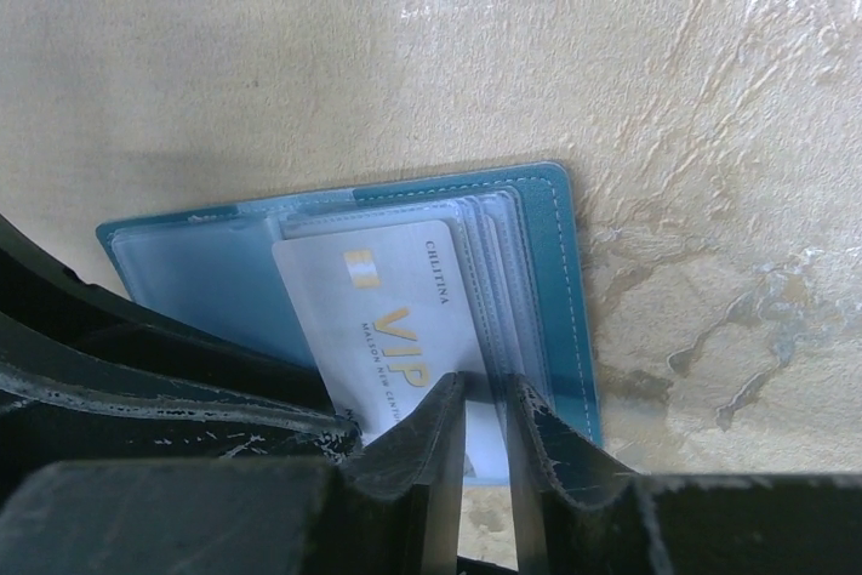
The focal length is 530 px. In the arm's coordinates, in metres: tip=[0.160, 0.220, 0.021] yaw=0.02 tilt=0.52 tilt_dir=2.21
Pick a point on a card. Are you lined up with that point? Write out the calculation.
Card: at (375, 285)
Going straight down, the gripper lands at: (493, 380)
Error right in the image ≈ -0.033 m
Error up in the image ≈ 0.027 m
Image right, in the arm's axes = (cos(yaw), sin(yaw)) = (cos(0.02), sin(0.02)) = (1.000, 0.020)
Image up, in the arm's axes = (-sin(yaw), cos(yaw)) = (-0.020, 1.000)
Move = error right * image right + error up * image up = -0.033 * (1.000, 0.020) + 0.027 * (-0.020, 1.000) = (-0.034, 0.026) m
New position = tip + move = (0.160, 0.220) + (-0.034, 0.026) = (0.126, 0.246) m
Length of the move = sqrt((-0.034)^2 + 0.026^2) = 0.043 m
Lined up (within 0.02 m)? 0.043 >= 0.02, so no
